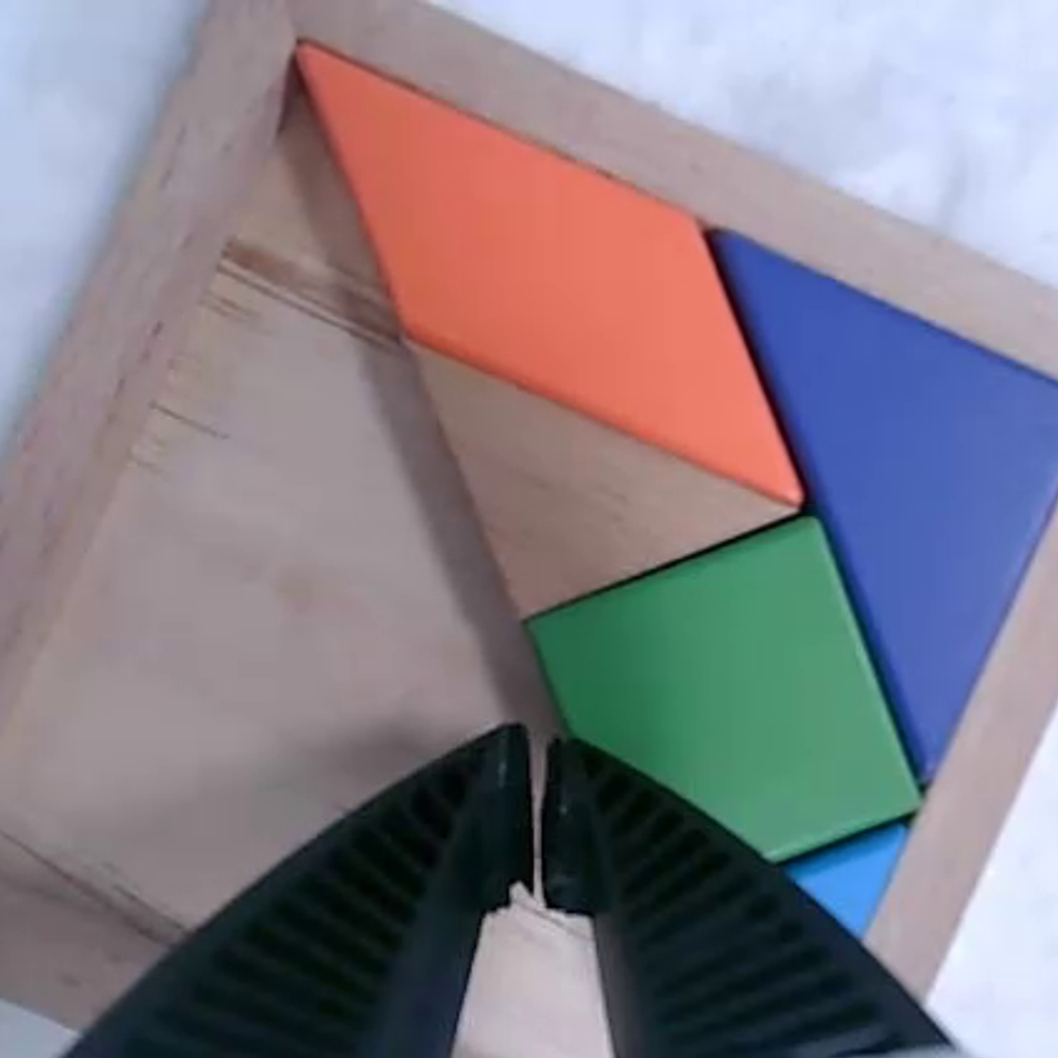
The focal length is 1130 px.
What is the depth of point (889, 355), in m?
0.127
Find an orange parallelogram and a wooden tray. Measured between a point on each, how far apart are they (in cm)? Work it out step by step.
Orange parallelogram: at (542, 263), depth ≈ 12.7 cm
Wooden tray: at (58, 477), depth ≈ 13.0 cm
Offset in the image plane ≈ 6.0 cm
Depth offset = 13.0 − 12.7 = 0.3 cm
Distance = √(offset in the image plane² + depth offset²) = √(6.0² + 0.3²) = 6.0 cm
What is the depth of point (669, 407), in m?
0.127
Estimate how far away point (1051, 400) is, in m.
0.128
